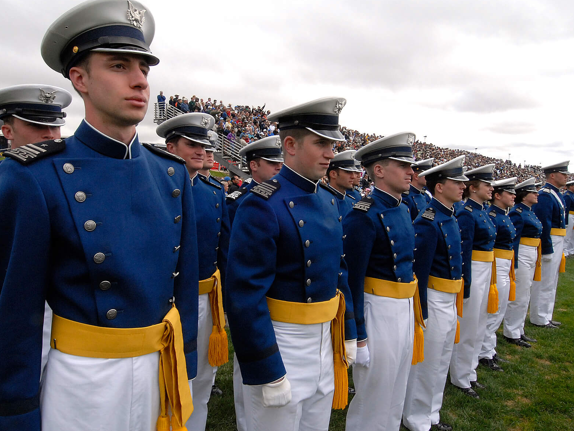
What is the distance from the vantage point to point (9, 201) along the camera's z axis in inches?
61.8

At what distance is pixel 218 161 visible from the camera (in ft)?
78.7

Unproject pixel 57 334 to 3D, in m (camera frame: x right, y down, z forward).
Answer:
(-0.92, 0.48, 1.71)

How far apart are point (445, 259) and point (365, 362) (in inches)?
69.4

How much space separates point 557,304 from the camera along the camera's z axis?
967 cm

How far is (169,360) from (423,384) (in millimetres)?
3432

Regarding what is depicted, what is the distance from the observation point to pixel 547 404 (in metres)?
5.06

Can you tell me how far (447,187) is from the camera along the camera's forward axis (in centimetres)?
447

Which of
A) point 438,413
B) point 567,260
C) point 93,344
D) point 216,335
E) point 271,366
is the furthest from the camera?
point 567,260

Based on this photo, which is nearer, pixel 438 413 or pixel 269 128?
pixel 438 413

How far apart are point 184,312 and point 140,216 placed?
54 cm

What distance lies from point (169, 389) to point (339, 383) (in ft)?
4.58

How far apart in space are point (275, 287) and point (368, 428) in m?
1.70

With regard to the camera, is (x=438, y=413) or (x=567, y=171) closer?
(x=438, y=413)

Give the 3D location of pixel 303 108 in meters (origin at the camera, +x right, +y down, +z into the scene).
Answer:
(0.11, -0.67, 2.65)

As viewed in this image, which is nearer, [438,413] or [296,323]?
[296,323]

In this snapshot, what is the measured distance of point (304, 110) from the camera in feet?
8.72

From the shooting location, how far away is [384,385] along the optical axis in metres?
3.38

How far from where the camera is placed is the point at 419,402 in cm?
445

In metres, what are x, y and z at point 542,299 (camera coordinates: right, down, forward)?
(5.08, 1.68, 8.05)

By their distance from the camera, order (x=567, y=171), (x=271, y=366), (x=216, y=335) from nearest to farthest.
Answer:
(x=271, y=366)
(x=216, y=335)
(x=567, y=171)

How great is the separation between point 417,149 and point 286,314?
149 ft

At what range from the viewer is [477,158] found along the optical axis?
59.4 meters
